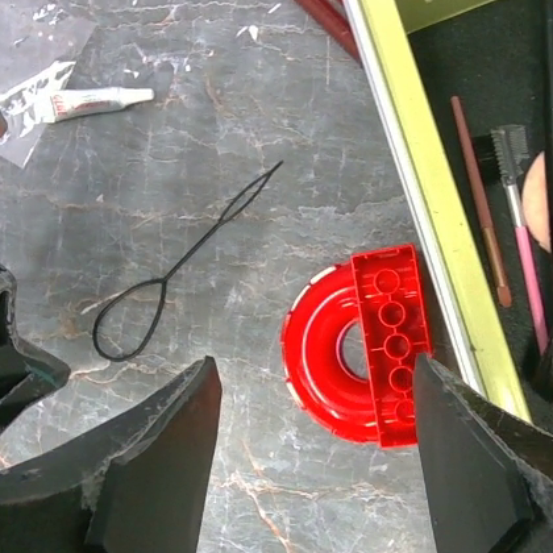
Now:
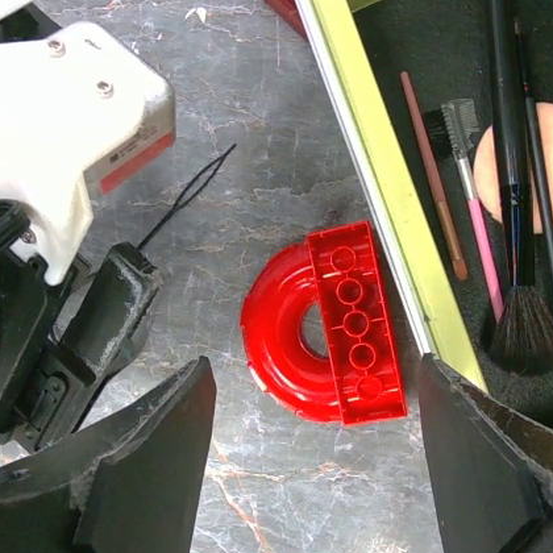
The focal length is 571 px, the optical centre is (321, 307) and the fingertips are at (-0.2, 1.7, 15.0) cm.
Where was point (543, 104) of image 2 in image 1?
out of view
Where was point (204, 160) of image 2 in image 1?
[251, 176]
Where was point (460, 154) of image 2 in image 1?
[508, 180]
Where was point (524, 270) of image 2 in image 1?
out of view
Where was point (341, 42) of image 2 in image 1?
[394, 61]
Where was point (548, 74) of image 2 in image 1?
out of view
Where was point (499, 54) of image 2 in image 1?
out of view
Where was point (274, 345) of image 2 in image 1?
[313, 363]
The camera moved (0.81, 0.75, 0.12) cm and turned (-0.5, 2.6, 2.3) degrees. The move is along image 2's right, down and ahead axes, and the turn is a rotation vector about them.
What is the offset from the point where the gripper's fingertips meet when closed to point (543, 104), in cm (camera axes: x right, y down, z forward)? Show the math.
Match in image 1: out of view, so can't triangulate
Estimated depth ≈ 26.1 cm
Right of the camera = (x − centre x) × depth / focal length = (543 − 321) × 26.1 / 571 = 10.1 cm
Down from the camera = (y − centre y) × depth / focal length = (104 − 307) × 26.1 / 571 = -9.3 cm
From the fingertips = (right, down, depth) − fingertips = (10.1, -9.3, 26.1) − (-0.2, 1.7, 15.0) = (10.3, -11.0, 11.1) cm
If I closed now, would that point be between the fingertips? no
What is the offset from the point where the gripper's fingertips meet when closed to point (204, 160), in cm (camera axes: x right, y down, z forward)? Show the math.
Match in image 1: (251, 176)
Lens distortion: small
With the camera's turn undone = (251, 176) rotated by (0.5, -2.6, -2.3) degrees = (219, 173)
Shift in x = 219 − 204 = 15 px
Pixels from centre = 219 − 321 = -102 px
Depth = (focal length × move right − pixels from centre × move ahead) / shift = (571 × 0.81 − (-102) × 0.12) / 15 = (462.51 − (-12.24)) / 15 = 474.75 / 15 = 31.6 cm
Right of the camera = (x − centre x) × depth / focal length = (204 − 321) × 31.6 / 571 = -6.5 cm
Down from the camera = (y − centre y) × depth / focal length = (160 − 307) × 31.6 / 571 = -8.1 cm
From the fingertips = (right, down, depth) − fingertips = (-6.5, -8.1, 31.6) − (-0.2, 1.7, 15.0) = (-6.3, -9.8, 16.6) cm
If I closed now, would that point be between the fingertips? no
